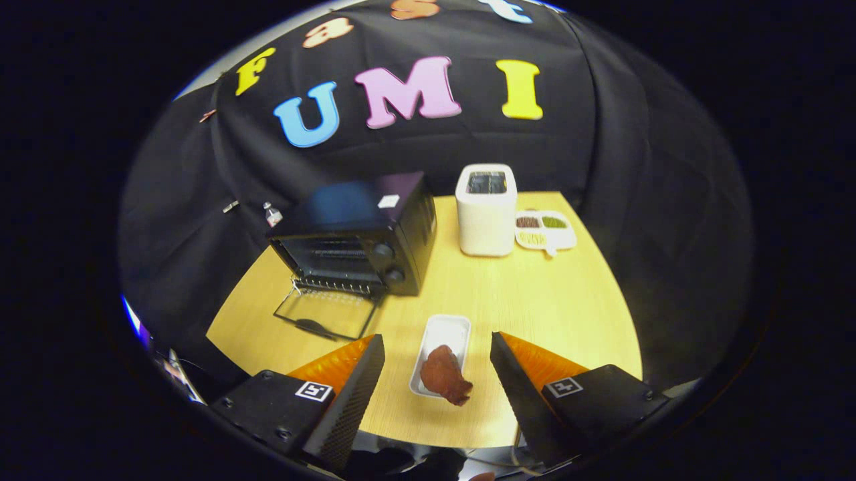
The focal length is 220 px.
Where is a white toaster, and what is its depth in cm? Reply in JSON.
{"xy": [486, 208], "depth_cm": 40.1}
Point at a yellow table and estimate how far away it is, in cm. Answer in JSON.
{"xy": [535, 300], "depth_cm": 36.3}
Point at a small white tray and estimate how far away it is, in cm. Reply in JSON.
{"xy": [447, 332], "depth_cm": 34.1}
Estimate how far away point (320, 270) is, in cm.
51.7
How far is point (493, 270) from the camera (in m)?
0.45
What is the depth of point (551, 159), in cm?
71.4
